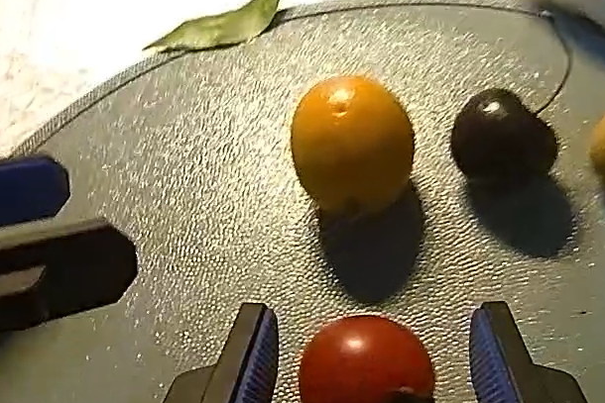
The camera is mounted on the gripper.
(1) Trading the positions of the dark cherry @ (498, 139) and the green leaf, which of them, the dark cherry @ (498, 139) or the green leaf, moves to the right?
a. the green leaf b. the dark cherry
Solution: a.
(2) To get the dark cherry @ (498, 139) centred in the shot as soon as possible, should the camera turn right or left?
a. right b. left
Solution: a.
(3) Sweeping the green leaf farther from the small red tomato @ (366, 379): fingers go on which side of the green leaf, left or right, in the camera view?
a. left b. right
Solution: b.
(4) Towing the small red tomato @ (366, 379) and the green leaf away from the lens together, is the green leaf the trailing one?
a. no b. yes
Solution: a.
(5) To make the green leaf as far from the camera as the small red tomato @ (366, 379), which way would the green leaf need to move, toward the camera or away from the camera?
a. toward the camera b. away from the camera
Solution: a.
